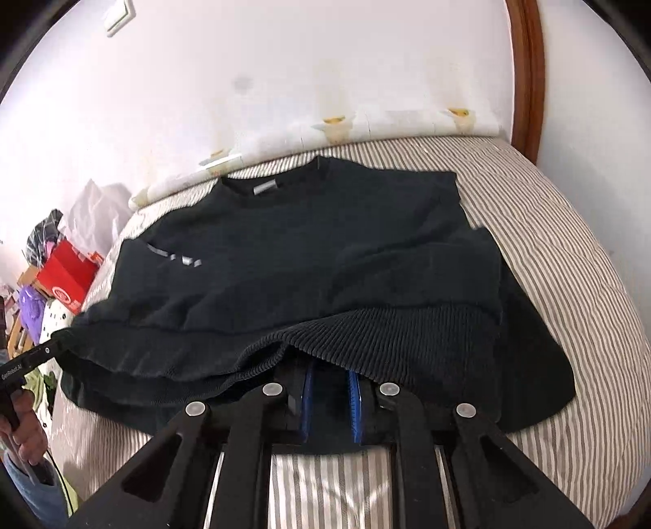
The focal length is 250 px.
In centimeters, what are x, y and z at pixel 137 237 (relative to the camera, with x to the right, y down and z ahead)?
(-33.7, -6.0, 34.1)

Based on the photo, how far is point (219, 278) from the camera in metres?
0.242

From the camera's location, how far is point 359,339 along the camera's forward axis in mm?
104

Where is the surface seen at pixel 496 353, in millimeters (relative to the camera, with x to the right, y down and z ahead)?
(106, 52, 129)

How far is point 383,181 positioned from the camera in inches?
12.00

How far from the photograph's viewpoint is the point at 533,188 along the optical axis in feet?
0.883

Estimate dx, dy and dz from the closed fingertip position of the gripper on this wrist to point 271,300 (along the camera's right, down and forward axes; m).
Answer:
(-0.048, -0.014, 0.066)

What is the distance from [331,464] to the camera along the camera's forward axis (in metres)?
0.129

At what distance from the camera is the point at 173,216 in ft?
1.165

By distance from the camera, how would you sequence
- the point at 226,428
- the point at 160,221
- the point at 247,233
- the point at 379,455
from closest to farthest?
1. the point at 226,428
2. the point at 379,455
3. the point at 247,233
4. the point at 160,221

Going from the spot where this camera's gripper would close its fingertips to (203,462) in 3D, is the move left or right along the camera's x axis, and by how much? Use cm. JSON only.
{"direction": "left", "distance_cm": 3.4}

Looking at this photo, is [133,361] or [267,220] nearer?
[133,361]

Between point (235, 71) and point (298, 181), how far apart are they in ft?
0.963

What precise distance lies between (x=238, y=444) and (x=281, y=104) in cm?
52.3

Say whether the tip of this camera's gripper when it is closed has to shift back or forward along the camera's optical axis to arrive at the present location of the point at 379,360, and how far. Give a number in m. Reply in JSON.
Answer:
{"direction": "back", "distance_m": 0.037}

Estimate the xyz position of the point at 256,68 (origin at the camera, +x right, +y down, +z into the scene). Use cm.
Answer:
(-14.3, -39.0, 34.7)

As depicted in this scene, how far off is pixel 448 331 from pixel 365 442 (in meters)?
0.090

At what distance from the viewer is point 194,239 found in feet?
1.031

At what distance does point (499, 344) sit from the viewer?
13.3cm

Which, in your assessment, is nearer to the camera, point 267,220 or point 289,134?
point 267,220

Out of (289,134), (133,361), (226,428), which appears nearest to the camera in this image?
(226,428)

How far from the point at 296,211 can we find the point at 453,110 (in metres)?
0.389

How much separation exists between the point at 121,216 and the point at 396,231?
711mm

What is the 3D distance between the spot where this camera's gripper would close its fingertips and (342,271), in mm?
71

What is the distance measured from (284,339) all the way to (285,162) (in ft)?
1.358

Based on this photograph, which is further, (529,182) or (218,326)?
(529,182)

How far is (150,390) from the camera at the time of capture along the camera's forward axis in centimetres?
15.4
